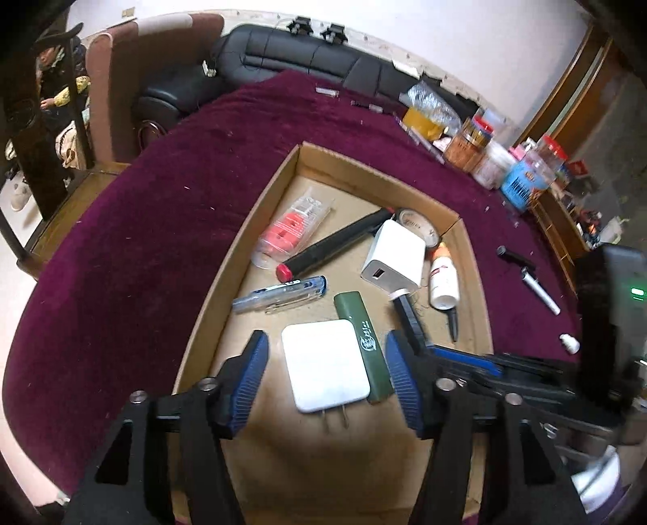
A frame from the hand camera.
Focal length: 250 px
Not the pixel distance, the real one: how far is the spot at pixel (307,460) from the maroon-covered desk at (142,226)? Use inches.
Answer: I get 7.8 in.
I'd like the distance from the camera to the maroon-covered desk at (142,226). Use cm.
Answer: It's 15.1 cm away.
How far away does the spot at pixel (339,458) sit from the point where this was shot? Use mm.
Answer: It's 119 mm away.
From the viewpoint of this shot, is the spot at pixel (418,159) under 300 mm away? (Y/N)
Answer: N
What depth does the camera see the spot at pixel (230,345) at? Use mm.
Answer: I'd say 138 mm.
